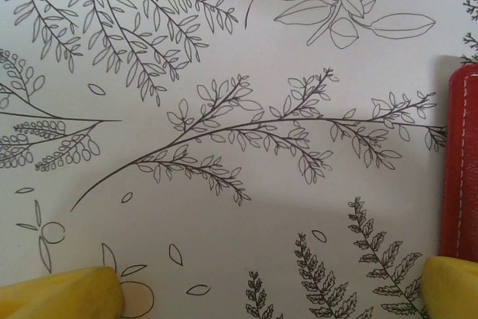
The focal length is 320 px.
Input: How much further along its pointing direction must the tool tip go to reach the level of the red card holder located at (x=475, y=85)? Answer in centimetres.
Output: 2.4
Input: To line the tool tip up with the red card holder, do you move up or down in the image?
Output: up
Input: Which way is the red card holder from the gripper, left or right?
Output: right
